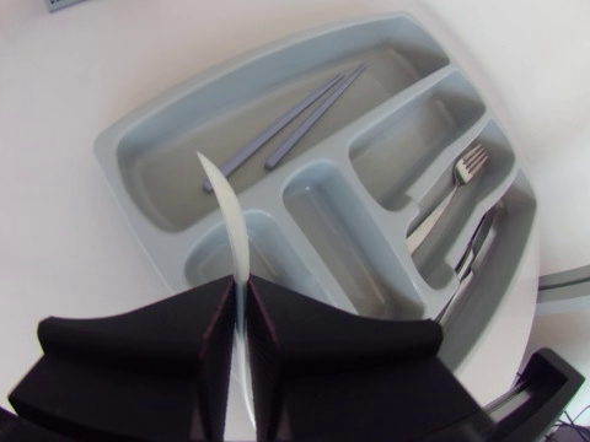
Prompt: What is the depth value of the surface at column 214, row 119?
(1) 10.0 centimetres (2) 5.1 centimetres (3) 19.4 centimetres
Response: (3) 19.4 centimetres

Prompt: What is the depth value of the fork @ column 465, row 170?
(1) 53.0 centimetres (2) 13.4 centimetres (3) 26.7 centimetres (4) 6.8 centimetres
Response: (3) 26.7 centimetres

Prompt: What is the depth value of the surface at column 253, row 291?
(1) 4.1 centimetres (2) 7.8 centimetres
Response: (2) 7.8 centimetres

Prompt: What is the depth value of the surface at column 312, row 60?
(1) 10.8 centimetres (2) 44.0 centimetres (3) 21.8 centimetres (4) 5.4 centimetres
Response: (3) 21.8 centimetres

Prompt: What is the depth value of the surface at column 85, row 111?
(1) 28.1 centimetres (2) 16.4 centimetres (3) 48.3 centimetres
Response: (2) 16.4 centimetres

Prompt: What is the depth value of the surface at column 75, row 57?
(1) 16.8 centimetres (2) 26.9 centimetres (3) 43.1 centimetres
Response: (1) 16.8 centimetres

